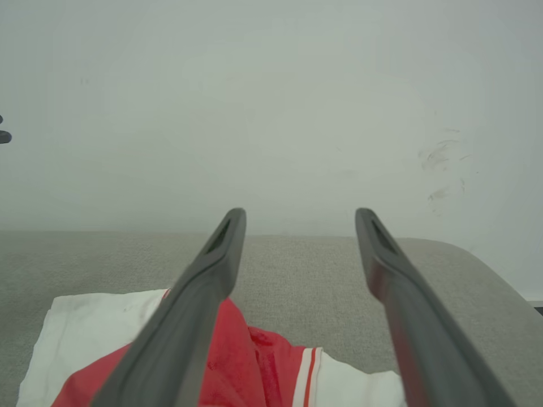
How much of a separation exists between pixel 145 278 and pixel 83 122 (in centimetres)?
42.9

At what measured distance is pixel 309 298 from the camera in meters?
0.313

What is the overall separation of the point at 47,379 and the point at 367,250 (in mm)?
286

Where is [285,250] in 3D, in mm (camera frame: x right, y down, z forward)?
(22, 70, 416)

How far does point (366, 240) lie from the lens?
0.089 meters

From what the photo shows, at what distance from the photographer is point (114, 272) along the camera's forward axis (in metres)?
0.365

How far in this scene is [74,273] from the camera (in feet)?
1.190

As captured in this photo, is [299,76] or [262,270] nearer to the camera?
[262,270]

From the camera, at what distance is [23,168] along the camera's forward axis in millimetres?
650

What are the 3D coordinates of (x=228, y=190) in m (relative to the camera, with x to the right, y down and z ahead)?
(-0.094, -0.029, 0.620)

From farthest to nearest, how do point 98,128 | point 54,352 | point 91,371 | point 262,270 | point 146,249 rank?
point 98,128 → point 146,249 → point 262,270 → point 54,352 → point 91,371

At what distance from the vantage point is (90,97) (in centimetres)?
57.5

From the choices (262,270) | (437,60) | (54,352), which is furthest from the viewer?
(437,60)

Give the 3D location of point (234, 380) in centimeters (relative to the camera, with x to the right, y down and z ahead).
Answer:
(-2.5, 12.2, 19.0)

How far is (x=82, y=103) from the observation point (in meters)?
0.582

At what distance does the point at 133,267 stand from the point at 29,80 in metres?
0.496

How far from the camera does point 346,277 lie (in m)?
0.346

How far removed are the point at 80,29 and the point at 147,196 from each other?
0.344 m

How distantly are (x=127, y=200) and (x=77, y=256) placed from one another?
10.59 inches

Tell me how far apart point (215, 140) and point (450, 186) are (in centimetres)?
51.7

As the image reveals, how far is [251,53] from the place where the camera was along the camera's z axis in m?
0.514

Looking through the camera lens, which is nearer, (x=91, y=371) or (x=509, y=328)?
(x=91, y=371)

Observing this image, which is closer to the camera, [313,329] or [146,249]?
[313,329]
